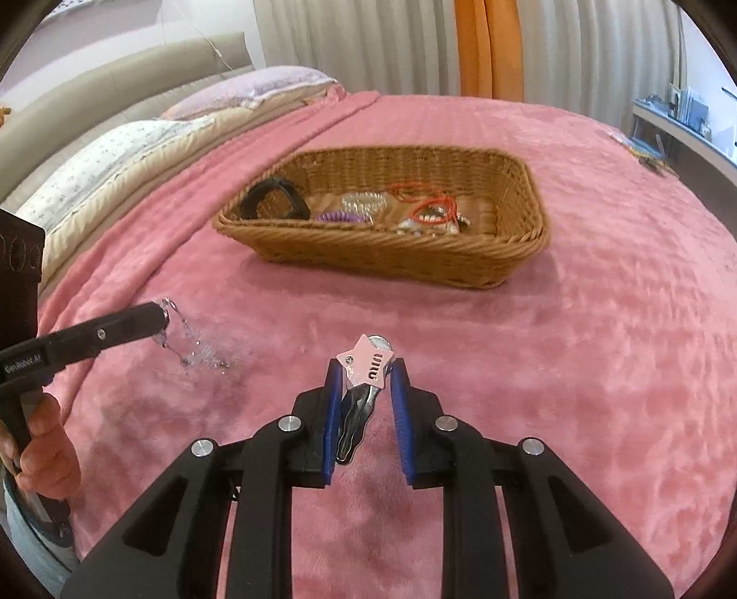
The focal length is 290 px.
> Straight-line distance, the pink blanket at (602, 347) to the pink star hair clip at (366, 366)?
0.173 meters
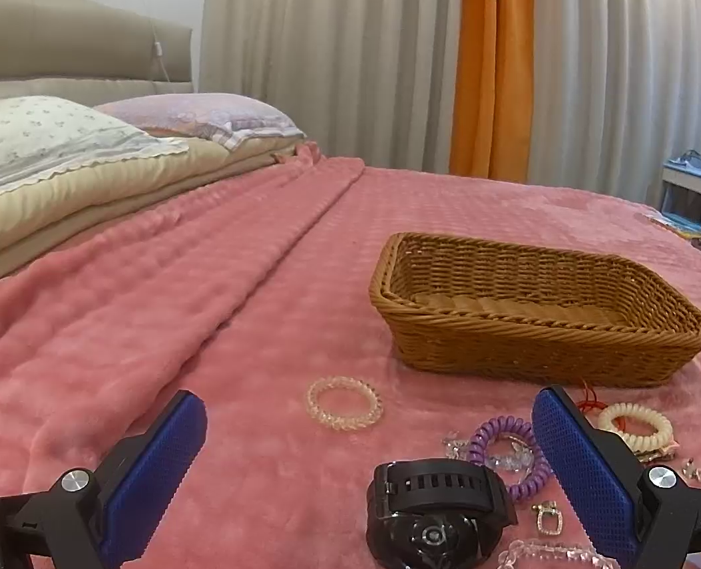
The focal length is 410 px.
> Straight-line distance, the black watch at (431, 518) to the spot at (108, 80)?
1.429 meters
